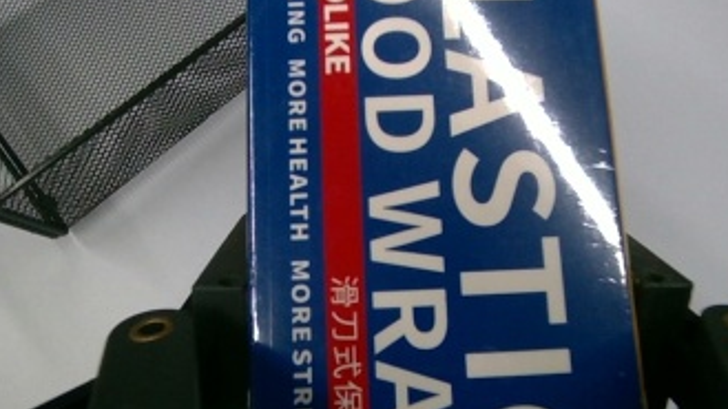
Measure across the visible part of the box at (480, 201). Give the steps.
True size ~ 5.5 cm
Edge pixels: (251, 201), (616, 201)
Size in pixels = 616 - 251 = 365 px
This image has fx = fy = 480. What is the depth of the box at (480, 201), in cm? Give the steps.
Depth = focal length * true size / size in pixels = 480 * 5.5 / 365 = 7.2 cm
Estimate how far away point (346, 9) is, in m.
0.077
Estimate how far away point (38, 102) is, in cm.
29.0
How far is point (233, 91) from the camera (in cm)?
27.5
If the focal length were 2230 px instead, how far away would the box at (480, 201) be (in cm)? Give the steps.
Depth = focal length * true size / size in pixels = 2230 * 5.5 / 365 = 33.6 cm
